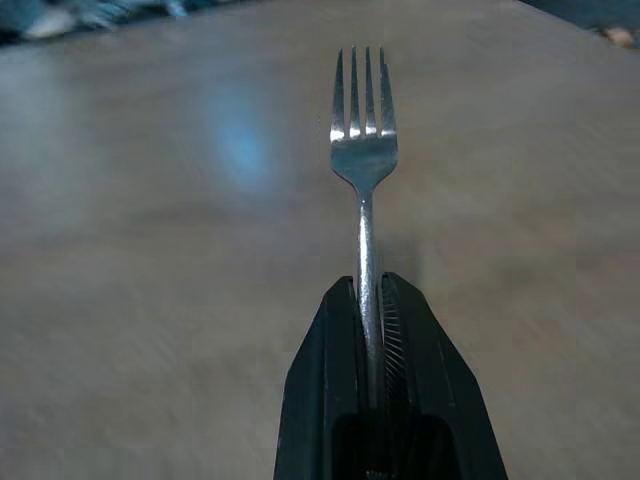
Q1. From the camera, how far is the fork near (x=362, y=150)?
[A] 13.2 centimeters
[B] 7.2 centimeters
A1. [A] 13.2 centimeters

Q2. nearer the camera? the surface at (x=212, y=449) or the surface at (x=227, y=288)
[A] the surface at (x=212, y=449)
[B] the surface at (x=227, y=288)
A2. [A] the surface at (x=212, y=449)

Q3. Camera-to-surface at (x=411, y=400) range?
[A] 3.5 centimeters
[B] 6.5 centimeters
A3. [B] 6.5 centimeters

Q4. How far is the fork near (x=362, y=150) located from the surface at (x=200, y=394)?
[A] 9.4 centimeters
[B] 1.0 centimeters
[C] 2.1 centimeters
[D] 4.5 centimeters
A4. [A] 9.4 centimeters

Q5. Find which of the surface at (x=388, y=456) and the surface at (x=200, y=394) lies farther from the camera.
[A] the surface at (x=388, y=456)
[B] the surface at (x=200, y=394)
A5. [B] the surface at (x=200, y=394)

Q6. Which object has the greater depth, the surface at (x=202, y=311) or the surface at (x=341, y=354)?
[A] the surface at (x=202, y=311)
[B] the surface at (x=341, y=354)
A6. [A] the surface at (x=202, y=311)

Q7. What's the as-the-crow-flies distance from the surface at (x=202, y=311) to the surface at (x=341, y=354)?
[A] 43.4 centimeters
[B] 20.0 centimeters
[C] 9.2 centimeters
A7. [C] 9.2 centimeters

